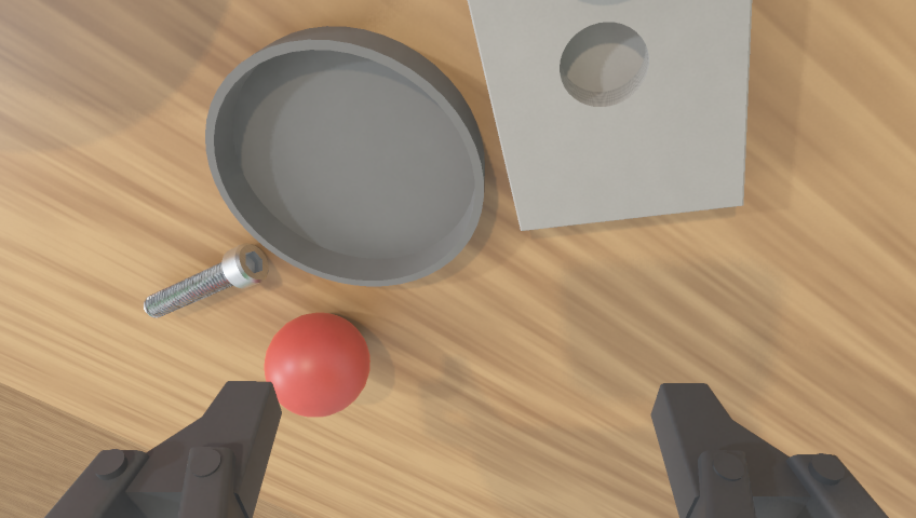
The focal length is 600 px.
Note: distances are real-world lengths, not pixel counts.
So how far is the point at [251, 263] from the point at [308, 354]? approximately 4.1 centimetres
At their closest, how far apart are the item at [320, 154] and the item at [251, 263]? approximately 1.5 centimetres
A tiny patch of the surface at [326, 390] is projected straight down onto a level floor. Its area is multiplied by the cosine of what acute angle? approximately 36 deg
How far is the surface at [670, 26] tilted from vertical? approximately 90 deg
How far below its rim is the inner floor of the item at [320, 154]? approximately 1.1 centimetres
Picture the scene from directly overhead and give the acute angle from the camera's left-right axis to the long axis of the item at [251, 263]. approximately 31 deg
